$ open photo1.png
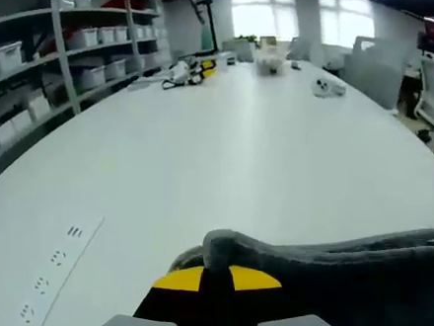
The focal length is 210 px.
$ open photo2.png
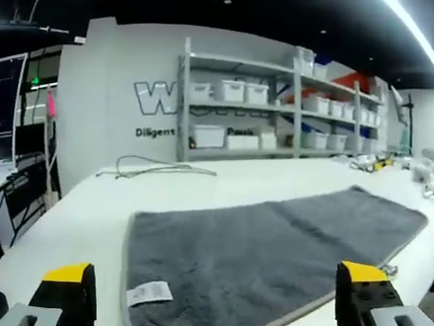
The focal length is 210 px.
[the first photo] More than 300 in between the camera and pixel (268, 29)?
No.
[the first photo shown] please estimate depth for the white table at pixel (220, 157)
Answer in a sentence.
The distance between the lens and the white table at pixel (220, 157) is 12.4 in.
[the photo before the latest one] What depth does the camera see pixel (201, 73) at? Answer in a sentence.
Pixel (201, 73) appears at a camera distance of 32.6 in.
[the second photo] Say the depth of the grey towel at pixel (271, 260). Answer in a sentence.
Along the camera's viewing axis, the grey towel at pixel (271, 260) is 10.8 in out.
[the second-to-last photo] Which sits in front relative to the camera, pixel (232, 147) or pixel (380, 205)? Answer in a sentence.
Of pixel (232, 147) and pixel (380, 205), nearest the camera position is pixel (380, 205).
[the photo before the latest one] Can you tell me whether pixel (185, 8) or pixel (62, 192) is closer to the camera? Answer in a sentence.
Of pixel (185, 8) and pixel (62, 192), the shallower in depth is pixel (62, 192).
